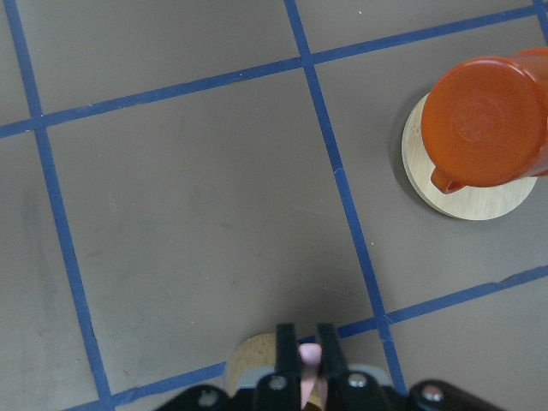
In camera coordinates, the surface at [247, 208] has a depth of 341 mm.
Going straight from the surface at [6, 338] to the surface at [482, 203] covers 411 mm.
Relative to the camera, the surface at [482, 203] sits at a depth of 344 mm.
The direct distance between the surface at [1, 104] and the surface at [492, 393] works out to 488 mm.
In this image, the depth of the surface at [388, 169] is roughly 354 mm.
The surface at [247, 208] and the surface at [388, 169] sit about 129 mm from each other.
